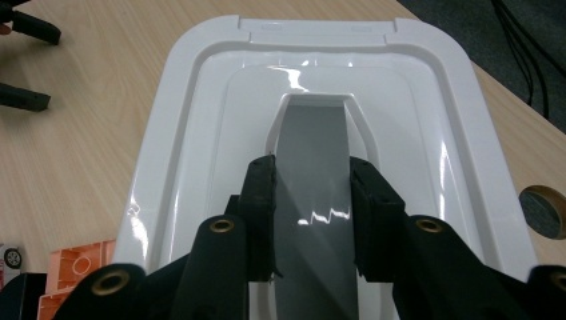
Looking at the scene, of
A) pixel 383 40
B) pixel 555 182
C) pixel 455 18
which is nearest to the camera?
pixel 383 40

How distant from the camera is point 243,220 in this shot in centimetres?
7.4

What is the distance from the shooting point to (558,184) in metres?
0.270

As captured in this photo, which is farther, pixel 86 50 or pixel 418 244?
pixel 86 50

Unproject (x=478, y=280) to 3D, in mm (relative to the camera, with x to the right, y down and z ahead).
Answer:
(37, 23, 54)

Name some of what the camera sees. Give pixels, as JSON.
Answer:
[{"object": "grey handle", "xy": [314, 160]}]

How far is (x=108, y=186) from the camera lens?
0.268 metres

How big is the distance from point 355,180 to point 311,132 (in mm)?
33

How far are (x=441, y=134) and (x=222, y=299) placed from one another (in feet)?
0.525

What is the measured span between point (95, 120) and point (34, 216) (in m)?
0.104

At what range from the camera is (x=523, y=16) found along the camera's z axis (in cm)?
123.8

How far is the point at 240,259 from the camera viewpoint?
0.060 m

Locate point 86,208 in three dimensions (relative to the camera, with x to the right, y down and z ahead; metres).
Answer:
(-0.177, 0.044, 0.259)

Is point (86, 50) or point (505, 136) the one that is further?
point (86, 50)

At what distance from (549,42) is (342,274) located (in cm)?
161.7

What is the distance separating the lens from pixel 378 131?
0.557 feet

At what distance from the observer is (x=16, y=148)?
28.5cm

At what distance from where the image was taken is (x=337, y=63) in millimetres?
185
